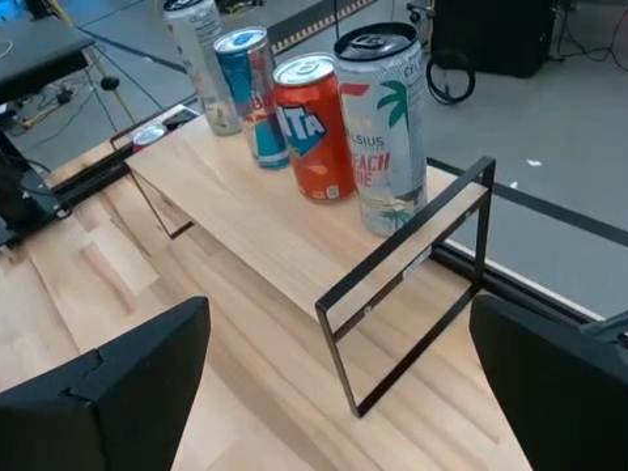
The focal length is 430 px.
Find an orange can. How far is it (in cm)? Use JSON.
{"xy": [306, 98], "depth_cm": 32.9}
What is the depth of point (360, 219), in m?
0.38
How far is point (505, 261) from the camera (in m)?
1.52
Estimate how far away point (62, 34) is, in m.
1.12
